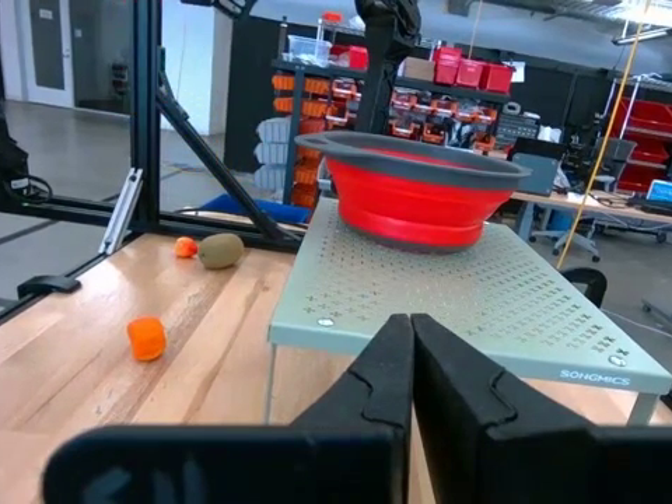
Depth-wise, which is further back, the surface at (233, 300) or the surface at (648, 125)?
The surface at (648, 125).
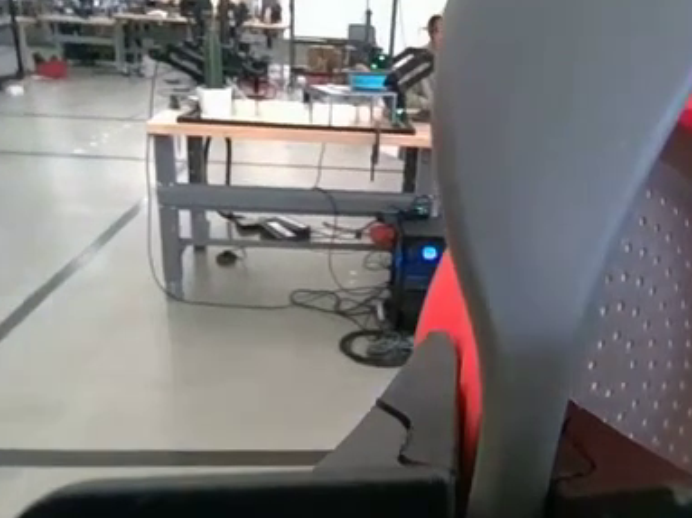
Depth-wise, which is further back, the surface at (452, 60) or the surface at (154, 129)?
The surface at (154, 129).
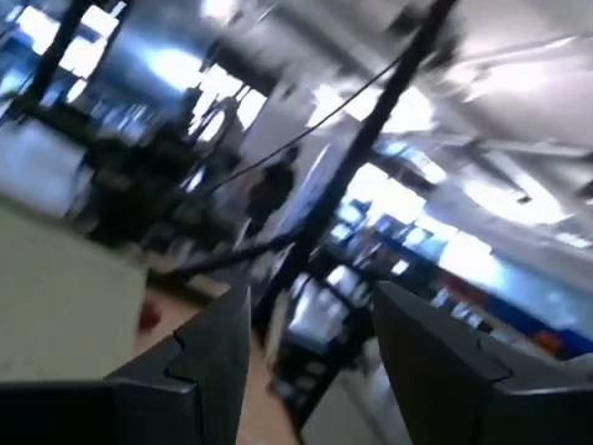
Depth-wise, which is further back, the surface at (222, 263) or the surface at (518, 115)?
The surface at (518, 115).
